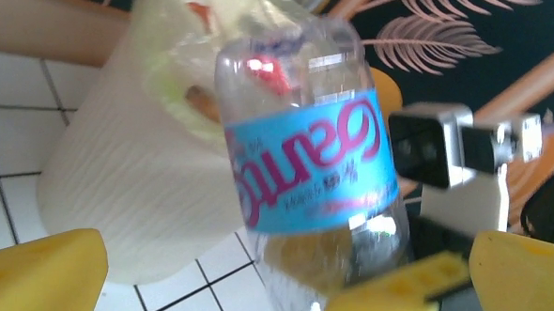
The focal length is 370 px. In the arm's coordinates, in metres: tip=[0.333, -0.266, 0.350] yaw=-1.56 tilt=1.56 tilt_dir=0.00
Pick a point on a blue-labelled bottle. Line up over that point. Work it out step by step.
Blue-labelled bottle: pixel (313, 167)
Where the gripper would land: below the picture
Error right in the picture ≈ 0.015 m
Error up in the picture ≈ 0.051 m
Picture right, in the arm's axes = (cos(yaw), sin(yaw)) = (cos(-1.56), sin(-1.56)) = (0.011, -1.000)
Picture up, in the arm's axes = (-sin(yaw), cos(yaw)) = (1.000, 0.011)
Move = error right · picture right + error up · picture up = 0.015 · (0.011, -1.000) + 0.051 · (1.000, 0.011) = (0.051, -0.014) m
Goal = tip + move = (0.333, -0.266) + (0.051, -0.014) = (0.384, -0.280) m
Distance to move = √(0.051² + (-0.014)²) = 0.053 m
Already lined up (within 0.02 m)? 0.053 ≥ 0.02, so no
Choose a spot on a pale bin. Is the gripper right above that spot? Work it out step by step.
Pale bin: pixel (125, 186)
Where the gripper would land: below the picture
Error right in the picture ≈ -0.015 m
Error up in the picture ≈ 0.181 m
Picture right, in the arm's axes = (cos(yaw), sin(yaw)) = (cos(-1.56), sin(-1.56)) = (0.011, -1.000)
Picture up, in the arm's axes = (-sin(yaw), cos(yaw)) = (1.000, 0.011)
Move = error right · picture right + error up · picture up = -0.015 · (0.011, -1.000) + 0.181 · (1.000, 0.011) = (0.181, 0.017) m
Goal = tip + move = (0.333, -0.266) + (0.181, 0.017) = (0.514, -0.249) m
Distance to move = √(0.181² + 0.017²) = 0.182 m
Lined up (within 0.02 m)? 0.182 ≥ 0.02, so no
